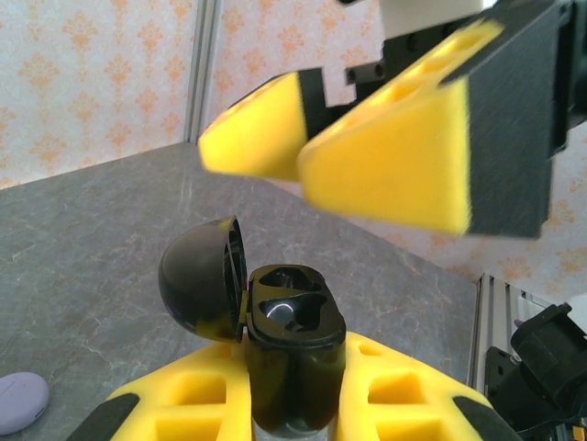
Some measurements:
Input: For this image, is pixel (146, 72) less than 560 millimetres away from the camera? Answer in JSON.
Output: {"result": false}
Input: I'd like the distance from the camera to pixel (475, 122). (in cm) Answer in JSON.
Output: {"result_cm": 7.5}
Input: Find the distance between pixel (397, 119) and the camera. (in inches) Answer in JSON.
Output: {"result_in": 3.0}
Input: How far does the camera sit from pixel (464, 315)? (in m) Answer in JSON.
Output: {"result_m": 0.571}
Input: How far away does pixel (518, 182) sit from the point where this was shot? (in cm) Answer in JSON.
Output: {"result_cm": 8.7}
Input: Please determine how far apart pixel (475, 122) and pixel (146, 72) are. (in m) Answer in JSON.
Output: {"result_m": 0.770}
